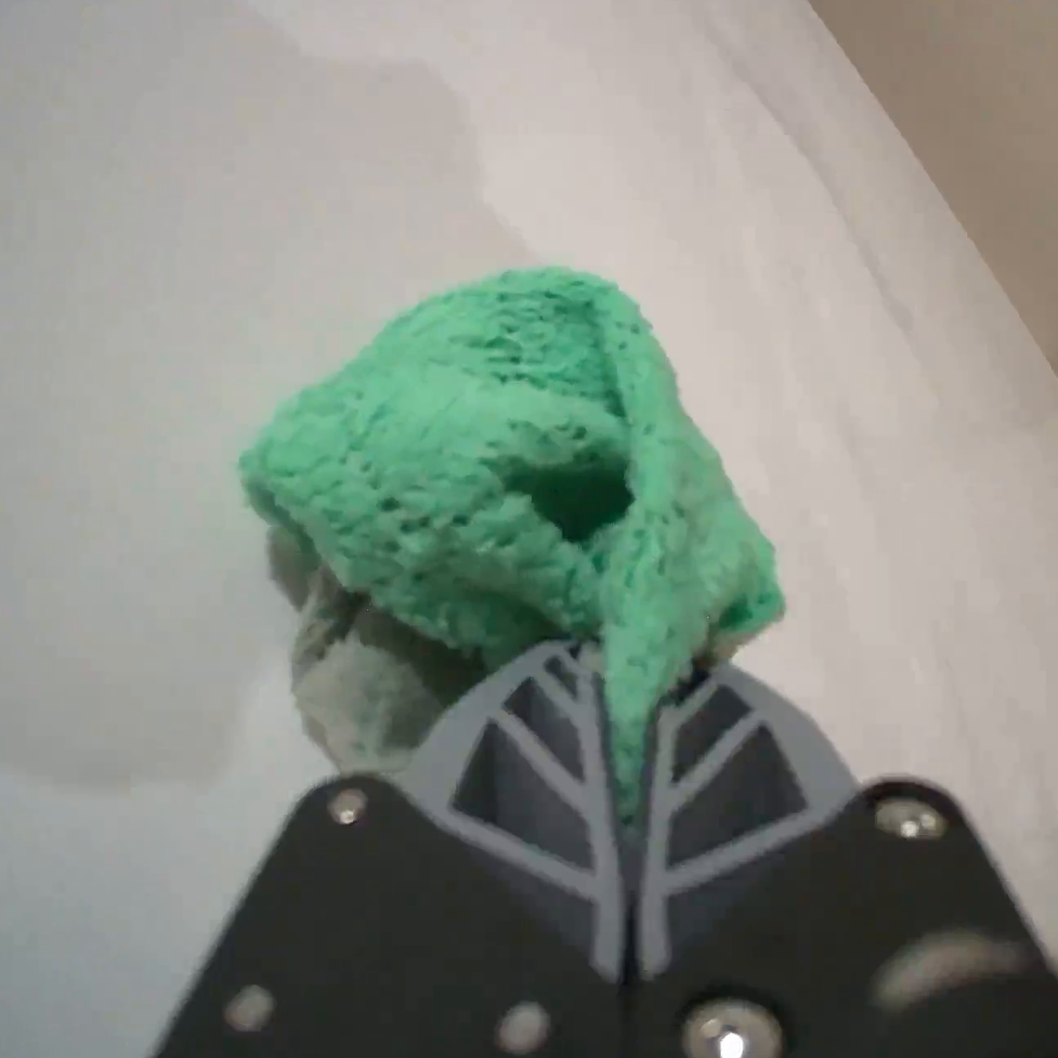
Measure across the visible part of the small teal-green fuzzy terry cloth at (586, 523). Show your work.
Actual size ≈ 7.0 cm
Edge pixels: (368, 346), (731, 641)
Size in the image = √((731 − 368)² + (641 − 346)²) = 468 px
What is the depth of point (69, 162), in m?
0.12
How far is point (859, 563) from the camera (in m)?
0.27
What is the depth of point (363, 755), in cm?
10.9
